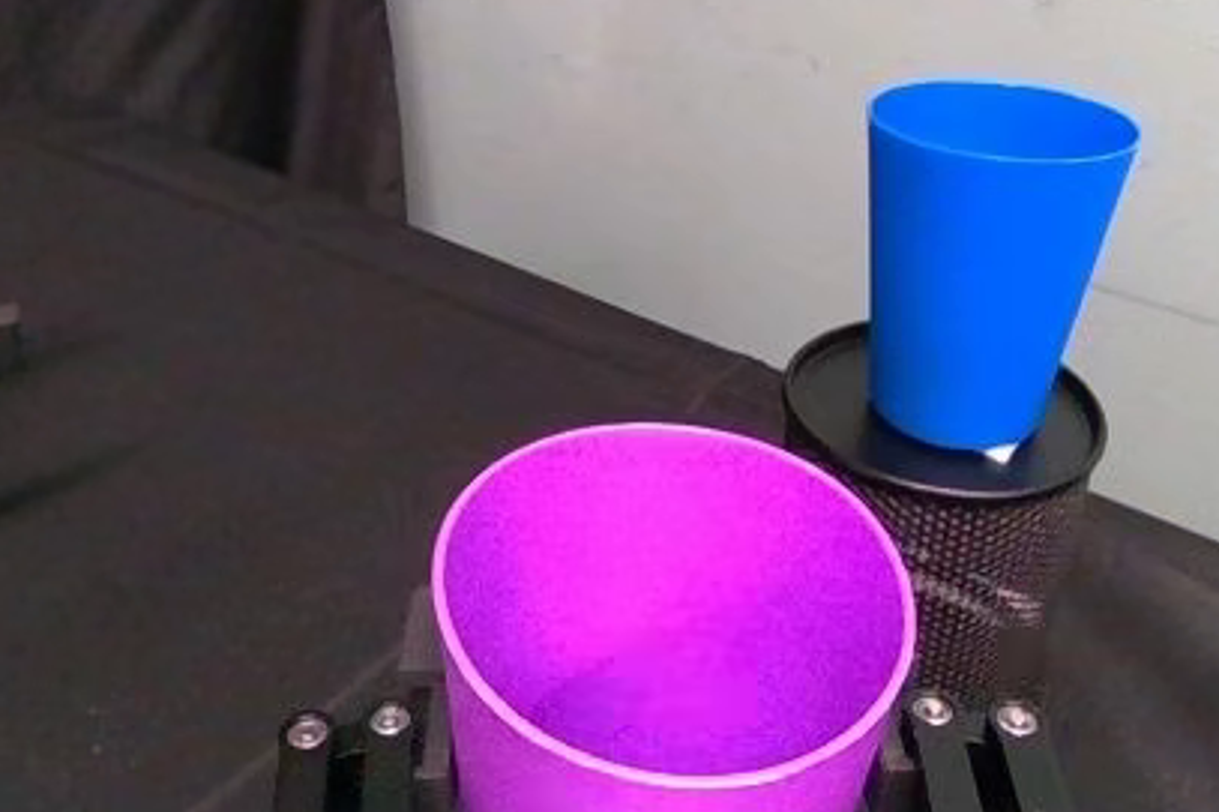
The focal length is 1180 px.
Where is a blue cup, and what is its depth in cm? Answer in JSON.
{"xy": [995, 178], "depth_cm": 26.2}
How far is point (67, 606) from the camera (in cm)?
38.3
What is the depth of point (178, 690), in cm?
35.0
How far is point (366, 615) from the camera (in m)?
0.379
